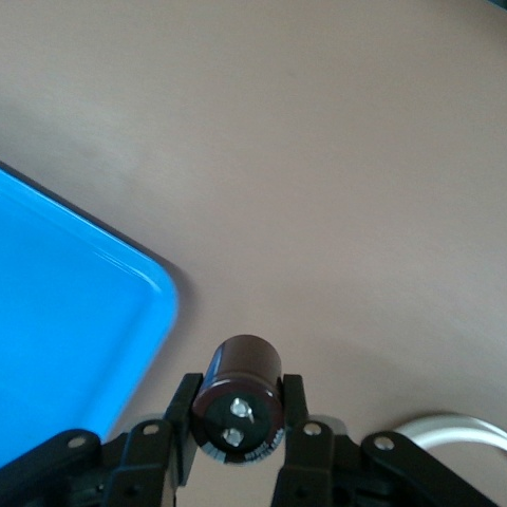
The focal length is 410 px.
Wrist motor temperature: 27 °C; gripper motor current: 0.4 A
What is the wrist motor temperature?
The wrist motor temperature is 27 °C.
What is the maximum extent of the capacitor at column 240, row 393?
48 mm.
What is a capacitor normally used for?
Storing electric charge
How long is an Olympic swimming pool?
50 metres
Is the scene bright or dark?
Bright
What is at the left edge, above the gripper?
It is a blue plastic tray or bin with a rounded corner.
